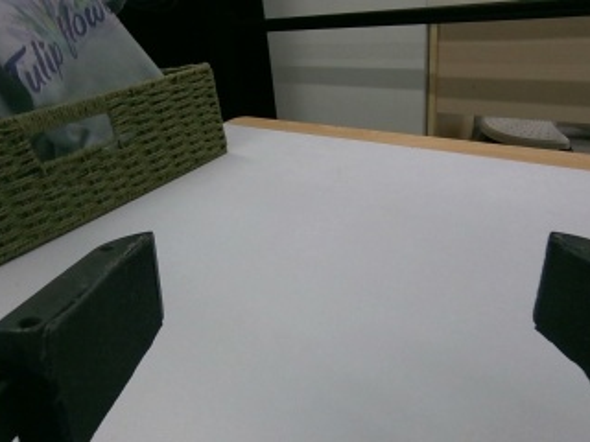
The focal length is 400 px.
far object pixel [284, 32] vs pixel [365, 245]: Pixel [284, 32]
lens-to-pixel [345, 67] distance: 5.4 ft
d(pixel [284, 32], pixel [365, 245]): 5.3 ft
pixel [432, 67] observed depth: 4.8 ft
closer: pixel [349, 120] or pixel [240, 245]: Pixel [240, 245]
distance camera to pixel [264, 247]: 1.1 ft
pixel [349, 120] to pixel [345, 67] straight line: 0.7 ft
